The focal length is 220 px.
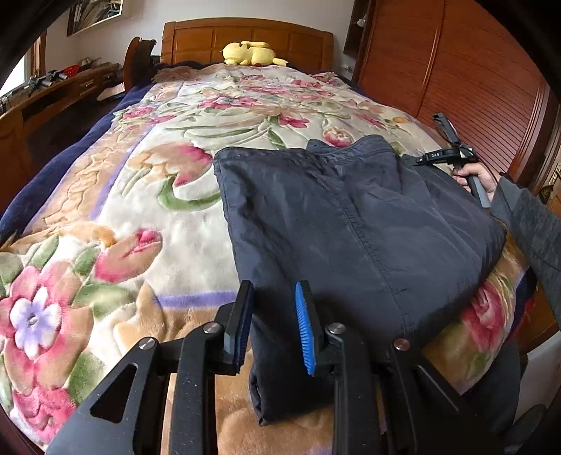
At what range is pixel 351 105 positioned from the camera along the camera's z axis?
2.562 ft

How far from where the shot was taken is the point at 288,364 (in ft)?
0.361

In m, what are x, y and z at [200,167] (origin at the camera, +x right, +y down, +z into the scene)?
(-0.112, -0.107, 0.304)

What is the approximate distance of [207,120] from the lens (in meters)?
0.450

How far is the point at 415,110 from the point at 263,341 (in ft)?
4.458

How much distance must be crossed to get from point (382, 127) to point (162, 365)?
2.761 ft

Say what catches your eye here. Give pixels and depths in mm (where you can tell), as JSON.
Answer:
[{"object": "headboard", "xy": [196, 39]}, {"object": "blanket", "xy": [168, 217], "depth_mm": 231}]

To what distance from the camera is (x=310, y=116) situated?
0.548 meters

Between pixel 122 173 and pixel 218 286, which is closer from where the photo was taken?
pixel 218 286

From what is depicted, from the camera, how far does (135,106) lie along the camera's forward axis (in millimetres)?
566

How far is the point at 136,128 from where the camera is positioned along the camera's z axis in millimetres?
422

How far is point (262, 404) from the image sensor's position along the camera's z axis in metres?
0.097

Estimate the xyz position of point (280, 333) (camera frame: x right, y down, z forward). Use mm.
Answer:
(4, 57, 119)

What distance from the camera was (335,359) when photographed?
6.5 centimetres

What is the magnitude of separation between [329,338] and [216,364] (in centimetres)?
4.3

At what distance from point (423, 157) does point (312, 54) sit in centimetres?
162.5

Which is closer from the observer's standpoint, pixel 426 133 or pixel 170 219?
pixel 170 219
